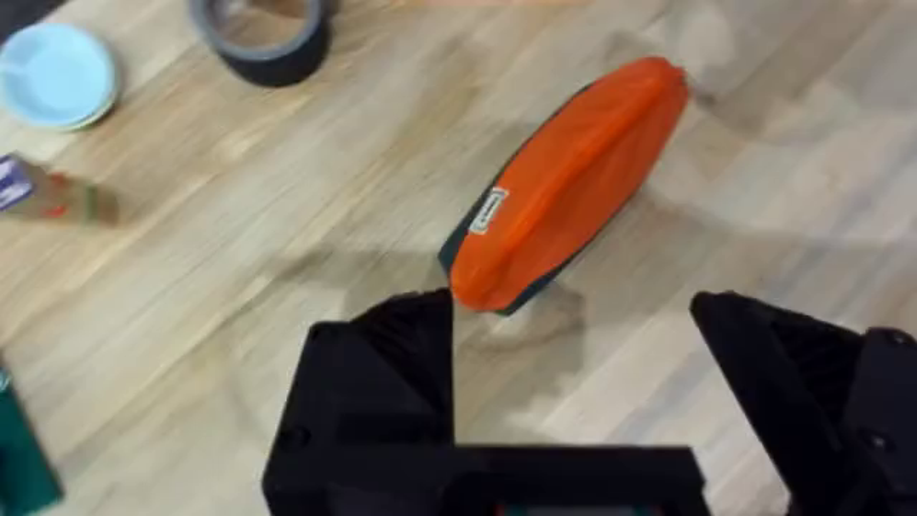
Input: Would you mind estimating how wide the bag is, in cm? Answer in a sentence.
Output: The span of the bag from edge to edge is 9cm.
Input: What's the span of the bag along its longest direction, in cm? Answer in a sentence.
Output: The actual length of the bag is close to 22cm.
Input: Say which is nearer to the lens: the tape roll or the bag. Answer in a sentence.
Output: Comparing the tape roll and the bag, the smaller distance from the camera belongs to the bag.
